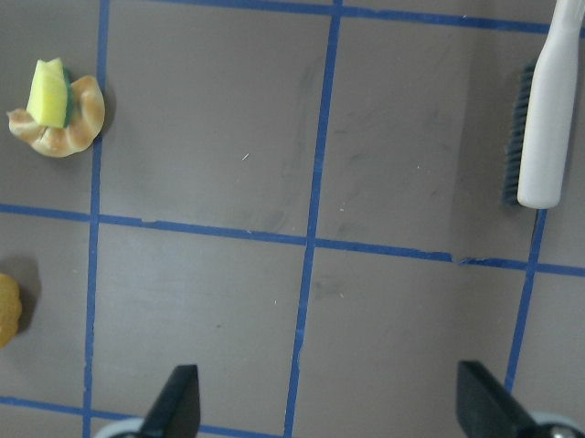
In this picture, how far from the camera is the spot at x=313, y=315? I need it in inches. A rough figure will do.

19

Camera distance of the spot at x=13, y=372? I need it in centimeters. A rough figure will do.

52

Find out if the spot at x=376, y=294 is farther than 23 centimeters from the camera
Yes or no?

Yes

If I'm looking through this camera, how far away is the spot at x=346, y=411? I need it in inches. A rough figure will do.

19

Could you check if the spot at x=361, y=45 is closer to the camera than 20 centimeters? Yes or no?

No

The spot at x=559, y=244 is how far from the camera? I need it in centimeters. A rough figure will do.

45

